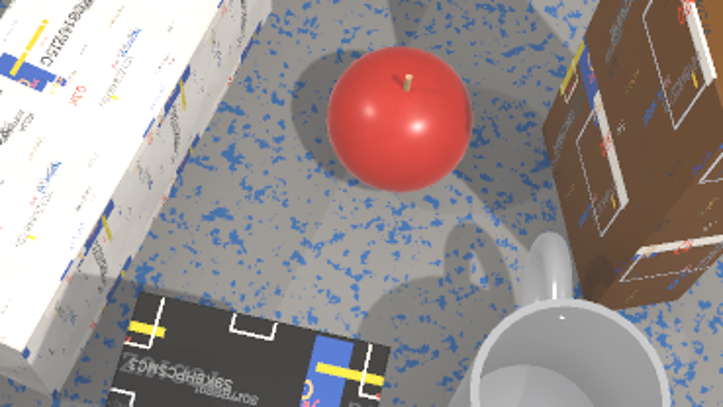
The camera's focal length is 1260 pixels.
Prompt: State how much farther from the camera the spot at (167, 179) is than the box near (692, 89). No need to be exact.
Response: Around 5 in deeper.

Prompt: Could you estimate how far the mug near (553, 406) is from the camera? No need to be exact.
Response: 20 in or so.

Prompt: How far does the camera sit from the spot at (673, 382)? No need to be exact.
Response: Depth: 20 in.

